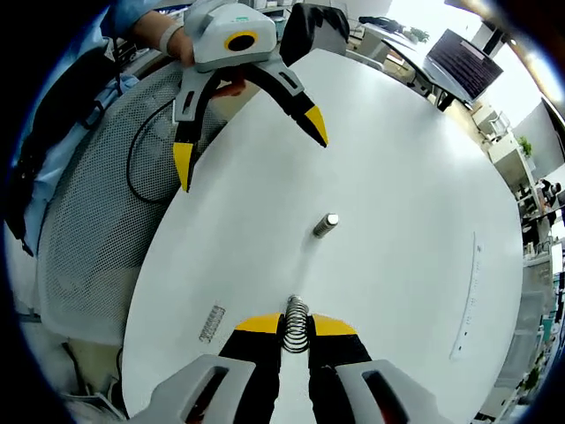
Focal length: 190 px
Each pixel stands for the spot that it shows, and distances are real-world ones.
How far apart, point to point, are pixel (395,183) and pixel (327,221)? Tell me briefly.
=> Best guess: 0.181 m.
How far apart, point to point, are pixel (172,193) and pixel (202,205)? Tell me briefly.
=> Best guess: 0.080 m.
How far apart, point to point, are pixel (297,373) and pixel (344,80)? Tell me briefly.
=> Best guess: 0.594 m.
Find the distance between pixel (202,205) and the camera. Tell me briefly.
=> 0.233 m, roughly.
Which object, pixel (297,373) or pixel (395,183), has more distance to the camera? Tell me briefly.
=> Pixel (395,183), I'd say.
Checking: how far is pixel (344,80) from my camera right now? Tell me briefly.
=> Depth: 0.354 m.
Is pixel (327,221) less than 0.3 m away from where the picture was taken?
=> Yes.
